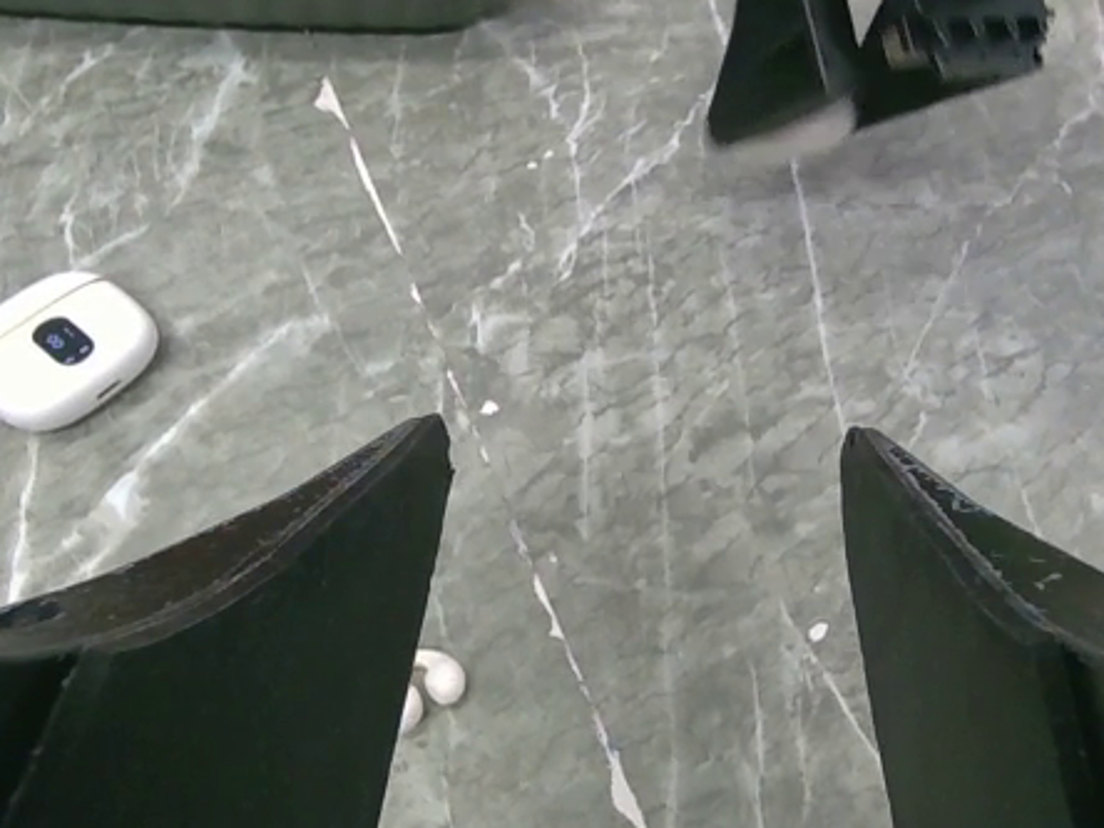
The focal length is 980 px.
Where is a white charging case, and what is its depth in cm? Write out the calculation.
Position in the image: (70, 341)
Edge pixels: (16, 295), (96, 406)
Span in pixels = √((96 - 16)² + (406 - 295)²) = 137 px
True span ≈ 4.5 cm
Distance from the camera = focal length · true span / span in pixels = 980 · 4.5 / 137 = 32.2 cm
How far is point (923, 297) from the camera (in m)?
0.44
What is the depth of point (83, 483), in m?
0.31
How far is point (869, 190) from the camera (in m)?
0.47
